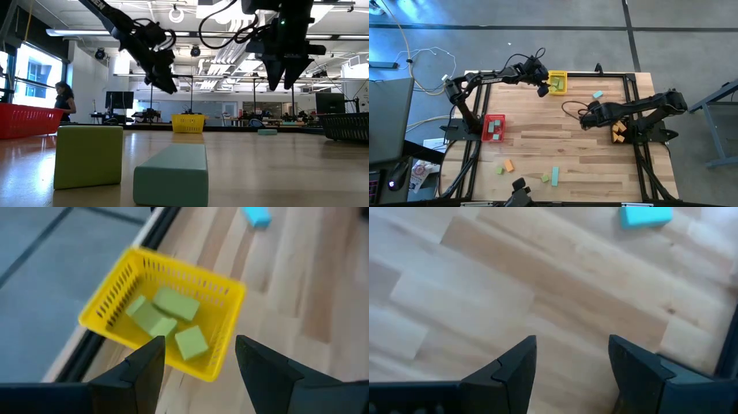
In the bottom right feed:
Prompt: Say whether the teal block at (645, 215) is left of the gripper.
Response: No.

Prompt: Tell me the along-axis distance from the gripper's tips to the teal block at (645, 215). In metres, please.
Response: 0.158

